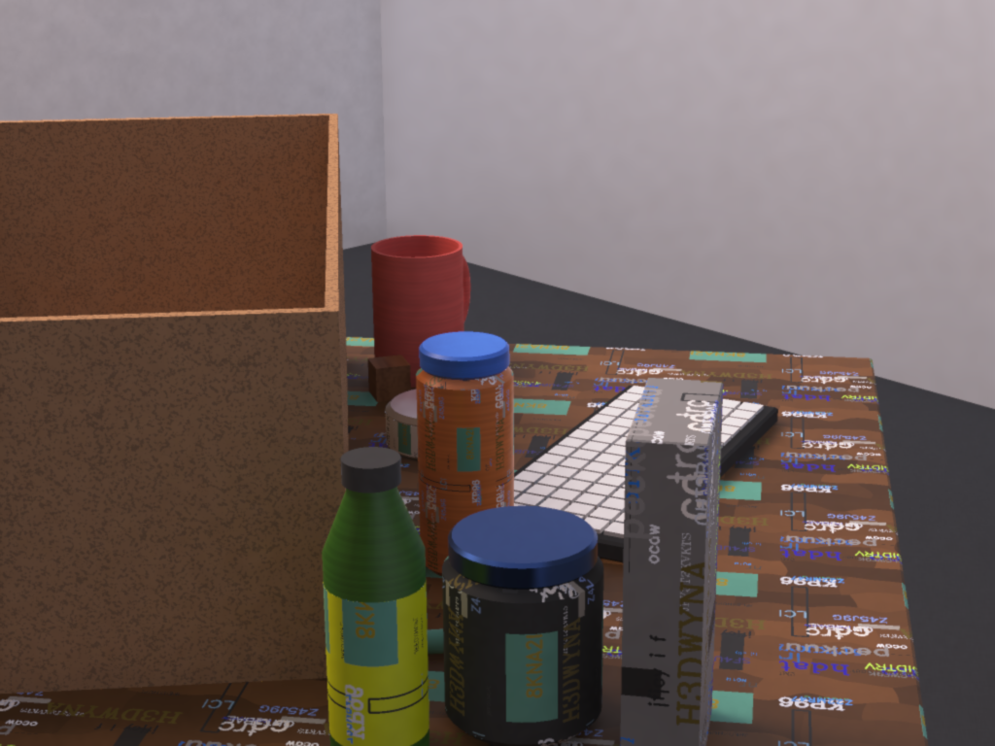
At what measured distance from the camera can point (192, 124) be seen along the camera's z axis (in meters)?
1.49

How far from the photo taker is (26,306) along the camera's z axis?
153.2 cm

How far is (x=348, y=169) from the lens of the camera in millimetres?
5490

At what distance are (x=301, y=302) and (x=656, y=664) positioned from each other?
2.492 feet

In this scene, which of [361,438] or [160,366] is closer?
[160,366]

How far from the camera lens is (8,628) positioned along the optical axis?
984mm

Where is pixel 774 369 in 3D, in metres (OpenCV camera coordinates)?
(0.243, -0.003, 1.535)

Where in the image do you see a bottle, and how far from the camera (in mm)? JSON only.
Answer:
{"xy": [375, 610], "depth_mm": 879}

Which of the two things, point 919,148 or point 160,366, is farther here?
point 919,148

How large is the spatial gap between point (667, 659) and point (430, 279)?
0.66 m

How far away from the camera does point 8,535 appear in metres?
0.97

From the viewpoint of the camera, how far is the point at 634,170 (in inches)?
188.35

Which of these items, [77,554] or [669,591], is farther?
[77,554]

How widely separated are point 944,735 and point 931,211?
172.2cm

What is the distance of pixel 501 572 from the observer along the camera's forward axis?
0.90 m

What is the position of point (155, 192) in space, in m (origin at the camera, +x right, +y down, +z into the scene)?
(-0.294, -0.155, 1.510)

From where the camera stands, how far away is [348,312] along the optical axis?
488.8 cm

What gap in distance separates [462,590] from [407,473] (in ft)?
1.31
